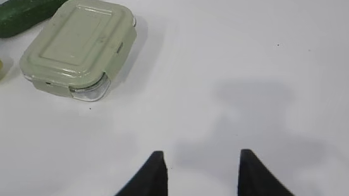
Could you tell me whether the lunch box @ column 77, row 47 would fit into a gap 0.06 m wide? no
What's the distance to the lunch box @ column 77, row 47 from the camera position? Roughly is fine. approximately 0.37 m
